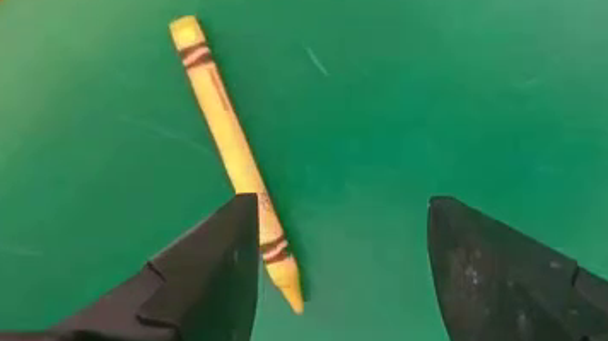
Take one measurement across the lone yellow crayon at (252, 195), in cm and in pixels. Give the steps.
Real size ≈ 9.4 cm
Endpoints: (180, 17), (300, 312)
Size in the image = √((300 − 180)² + (312 − 17)²) = 318 px
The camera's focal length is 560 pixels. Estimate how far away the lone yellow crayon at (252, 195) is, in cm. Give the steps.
Depth = focal length × real size ÷ size in the image = 560 × 9.4 ÷ 318 = 16.6 cm
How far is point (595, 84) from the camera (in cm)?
14.2
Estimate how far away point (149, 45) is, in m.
0.170
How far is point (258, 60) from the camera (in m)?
0.162
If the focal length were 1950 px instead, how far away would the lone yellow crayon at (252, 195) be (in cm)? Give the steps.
Depth = focal length × real size ÷ size in the image = 1950 × 9.4 ÷ 318 = 57.6 cm
